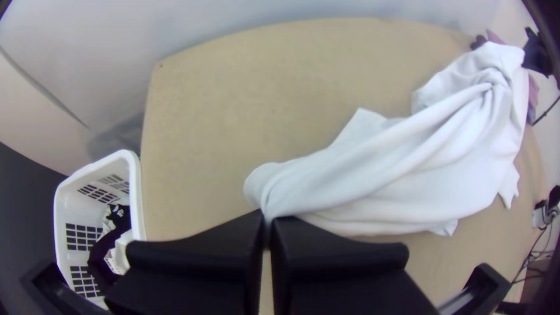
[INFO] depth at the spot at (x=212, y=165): 28.0 cm
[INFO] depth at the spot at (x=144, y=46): 35.7 cm
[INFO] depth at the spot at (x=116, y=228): 42.1 cm
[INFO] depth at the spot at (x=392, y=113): 27.0 cm
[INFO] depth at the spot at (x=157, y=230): 25.7 cm
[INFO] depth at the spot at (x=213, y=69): 34.8 cm
